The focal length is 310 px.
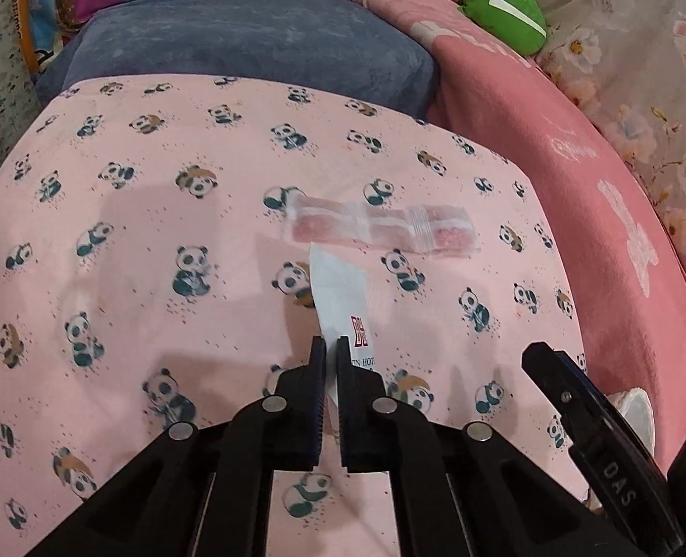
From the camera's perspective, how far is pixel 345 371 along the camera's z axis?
0.094m

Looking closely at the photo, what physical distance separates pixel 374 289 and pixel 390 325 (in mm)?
27

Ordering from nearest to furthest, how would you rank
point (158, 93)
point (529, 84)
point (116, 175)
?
point (116, 175), point (158, 93), point (529, 84)

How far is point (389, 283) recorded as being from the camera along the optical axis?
215 mm

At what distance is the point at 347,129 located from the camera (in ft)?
0.904

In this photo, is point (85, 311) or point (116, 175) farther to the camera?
point (116, 175)

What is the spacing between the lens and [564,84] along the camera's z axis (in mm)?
711

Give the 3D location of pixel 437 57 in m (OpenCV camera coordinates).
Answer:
(0.205, -0.463, 0.495)

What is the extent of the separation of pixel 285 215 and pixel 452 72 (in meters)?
0.528

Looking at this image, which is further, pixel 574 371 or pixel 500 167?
pixel 500 167

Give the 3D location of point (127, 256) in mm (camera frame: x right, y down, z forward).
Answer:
(-142, -13, 165)

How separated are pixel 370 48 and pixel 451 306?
1.652ft

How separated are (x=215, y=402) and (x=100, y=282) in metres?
0.110

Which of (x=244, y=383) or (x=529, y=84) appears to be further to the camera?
(x=529, y=84)

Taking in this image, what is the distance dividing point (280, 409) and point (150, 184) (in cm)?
20.6

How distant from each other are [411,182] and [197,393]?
0.795 ft

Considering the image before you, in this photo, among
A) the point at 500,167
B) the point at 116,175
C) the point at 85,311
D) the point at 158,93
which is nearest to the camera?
the point at 85,311

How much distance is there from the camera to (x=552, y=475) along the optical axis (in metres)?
0.185

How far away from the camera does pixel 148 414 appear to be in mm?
134

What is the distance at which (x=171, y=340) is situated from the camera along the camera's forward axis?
0.155 metres

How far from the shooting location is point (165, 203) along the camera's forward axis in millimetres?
189

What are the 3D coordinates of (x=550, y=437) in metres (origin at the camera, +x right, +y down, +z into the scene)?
(0.189, 0.145, 0.202)

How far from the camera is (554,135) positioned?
38.8cm
